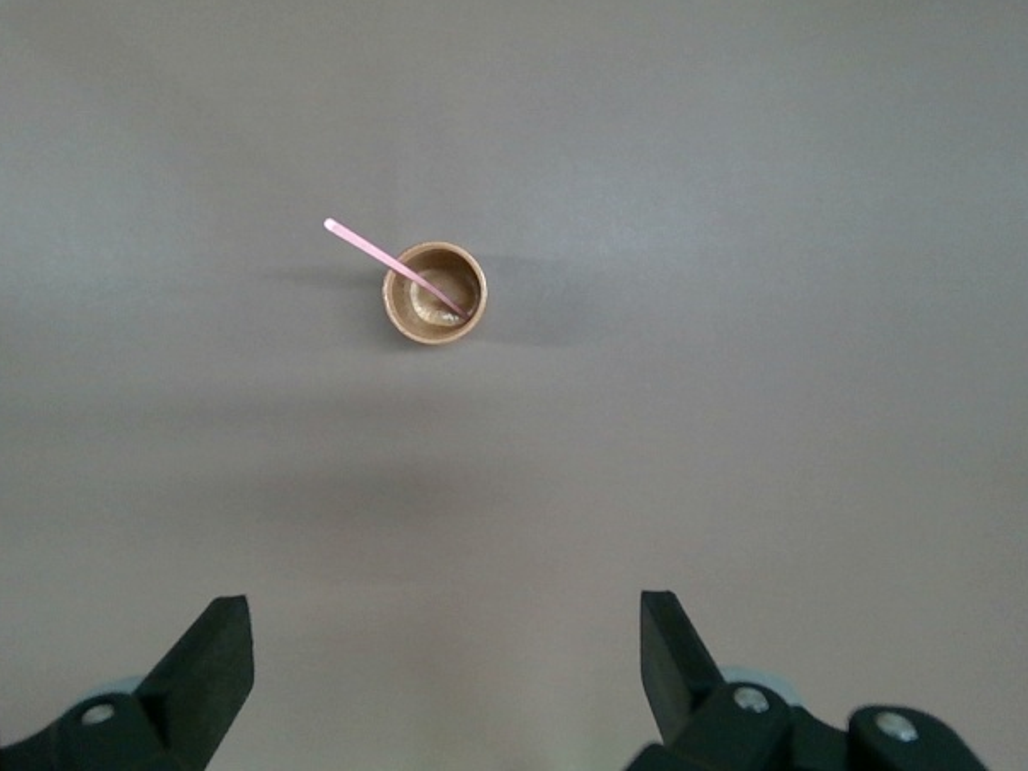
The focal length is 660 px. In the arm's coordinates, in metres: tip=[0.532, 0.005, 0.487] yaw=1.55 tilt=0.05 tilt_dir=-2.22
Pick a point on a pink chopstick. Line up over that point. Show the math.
Pink chopstick: at (389, 260)
Where the gripper would land: (493, 381)
Offset right in the image: about -0.073 m
Offset up in the image: about 0.108 m
Image right, in the arm's axes = (cos(yaw), sin(yaw)) = (cos(1.55), sin(1.55)) = (0.021, 1.000)
Image up, in the arm's axes = (-sin(yaw), cos(yaw)) = (-1.000, 0.021)
Move = offset right * image right + offset up * image up = -0.073 * (0.021, 1.000) + 0.108 * (-1.000, 0.021) = (-0.110, -0.071) m
Target = tip + move = (0.532, 0.005) + (-0.110, -0.071) = (0.422, -0.066) m
Length of the move = sqrt((-0.110)^2 + (-0.071)^2) = 0.131 m
Lined up already (within 0.02 m)? 0.131 >= 0.02, so no
